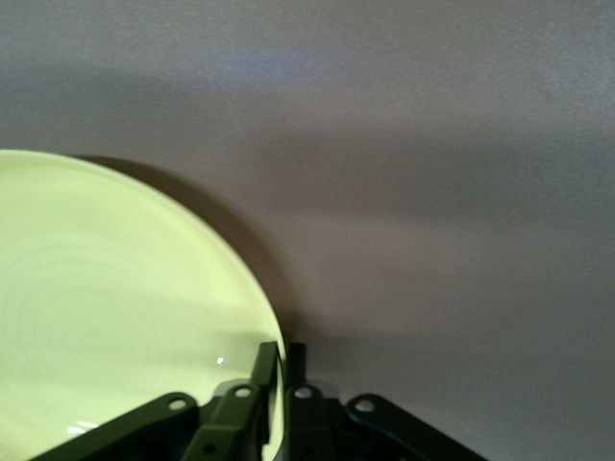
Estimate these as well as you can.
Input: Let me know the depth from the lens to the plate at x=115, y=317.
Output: around 16.3 centimetres
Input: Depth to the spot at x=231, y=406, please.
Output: around 11.1 centimetres
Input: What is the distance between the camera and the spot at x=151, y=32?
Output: around 12.5 centimetres
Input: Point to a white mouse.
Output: There isn't a white mouse in this view.
